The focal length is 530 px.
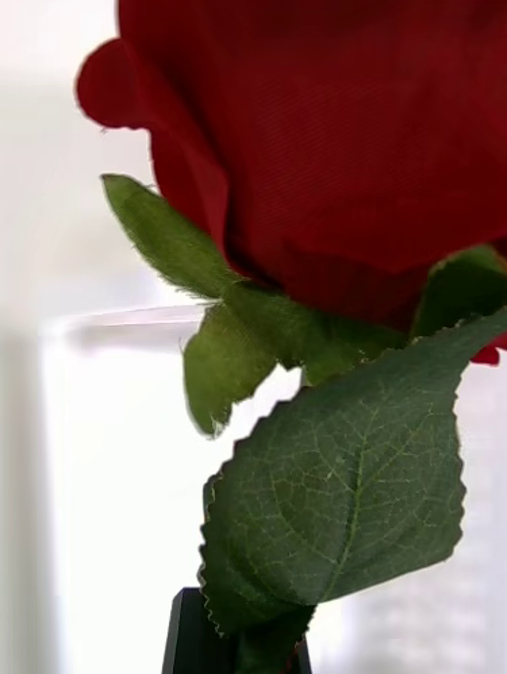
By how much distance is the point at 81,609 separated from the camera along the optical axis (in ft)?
0.992

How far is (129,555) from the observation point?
0.314m

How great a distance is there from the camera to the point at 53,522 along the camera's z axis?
29.0cm

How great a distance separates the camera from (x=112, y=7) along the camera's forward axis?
28.4 centimetres

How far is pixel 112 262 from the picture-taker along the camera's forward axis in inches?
11.65

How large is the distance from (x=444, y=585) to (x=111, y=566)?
0.763 ft

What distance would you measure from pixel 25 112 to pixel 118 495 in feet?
0.709

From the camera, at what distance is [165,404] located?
31.8cm

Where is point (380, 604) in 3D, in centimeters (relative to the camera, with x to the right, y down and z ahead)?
(9.8, 20.7, 41.3)

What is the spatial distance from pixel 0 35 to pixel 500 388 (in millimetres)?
353

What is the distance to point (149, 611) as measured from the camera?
1.062 ft

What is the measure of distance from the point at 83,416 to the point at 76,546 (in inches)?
2.97

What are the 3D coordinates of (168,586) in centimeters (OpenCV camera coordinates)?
(-5.3, 15.7, 32.9)

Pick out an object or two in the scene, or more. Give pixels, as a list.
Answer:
- broad serrated leaf (341, 485)
- large red bloom (354, 93)

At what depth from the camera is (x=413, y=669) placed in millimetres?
403
